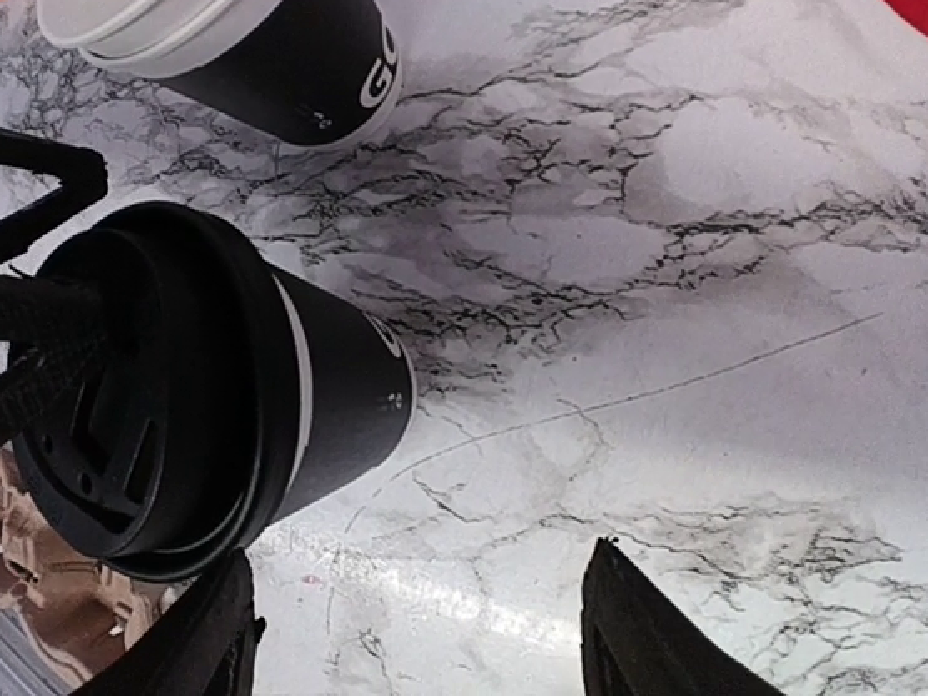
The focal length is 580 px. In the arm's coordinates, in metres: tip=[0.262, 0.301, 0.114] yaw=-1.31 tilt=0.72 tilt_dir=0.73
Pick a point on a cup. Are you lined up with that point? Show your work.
Cup: pixel (249, 394)
Going straight down, the gripper lands at: (523, 487)
Error right in the picture ≈ -0.031 m
Error up in the picture ≈ 0.034 m
Picture right, in the arm's axes = (cos(yaw), sin(yaw)) = (cos(-1.31), sin(-1.31)) = (0.258, -0.966)
Picture up, in the arm's axes = (-sin(yaw), cos(yaw)) = (0.966, 0.258)
Move = error right × picture right + error up × picture up = -0.031 × (0.258, -0.966) + 0.034 × (0.966, 0.258) = (0.025, 0.039) m
Target = tip + move = (0.262, 0.301) + (0.025, 0.039) = (0.287, 0.340) m
Distance to move = √(0.025² + 0.039²) = 0.046 m
Lined up (within 0.02 m)? 0.046 ≥ 0.02, so no
